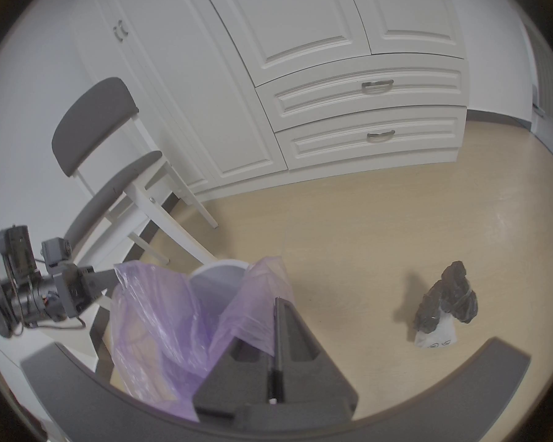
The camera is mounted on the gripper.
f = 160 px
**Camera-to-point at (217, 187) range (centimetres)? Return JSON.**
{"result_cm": 87.2}

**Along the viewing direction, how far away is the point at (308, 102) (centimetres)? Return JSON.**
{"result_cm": 46.1}

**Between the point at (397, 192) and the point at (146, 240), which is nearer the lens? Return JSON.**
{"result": "point at (397, 192)"}

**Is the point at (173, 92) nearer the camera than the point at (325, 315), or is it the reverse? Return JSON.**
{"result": "point at (325, 315)"}

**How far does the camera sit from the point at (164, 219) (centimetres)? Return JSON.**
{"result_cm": 26.8}

